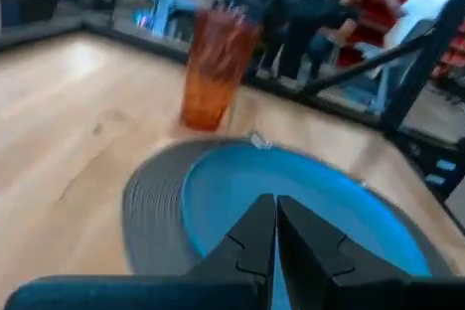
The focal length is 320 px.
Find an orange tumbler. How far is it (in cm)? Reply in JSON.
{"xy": [227, 33], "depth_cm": 41.8}
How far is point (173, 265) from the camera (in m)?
0.264
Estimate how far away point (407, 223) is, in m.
0.439
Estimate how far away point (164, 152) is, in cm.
40.3
